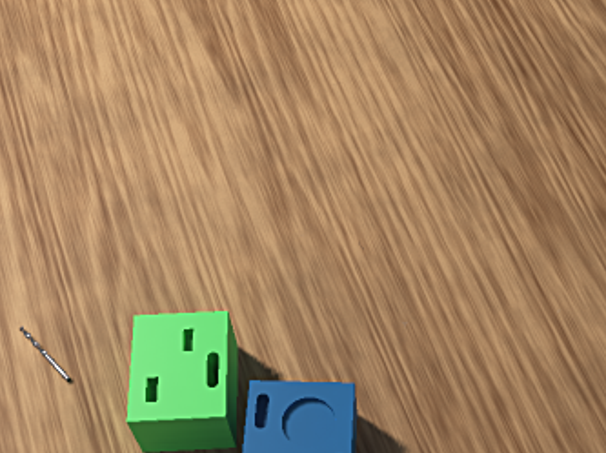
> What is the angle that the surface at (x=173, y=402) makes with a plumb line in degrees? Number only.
90
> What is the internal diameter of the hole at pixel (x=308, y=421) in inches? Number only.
1.4
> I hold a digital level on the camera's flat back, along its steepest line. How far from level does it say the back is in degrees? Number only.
33
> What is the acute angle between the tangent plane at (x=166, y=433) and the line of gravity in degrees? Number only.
0
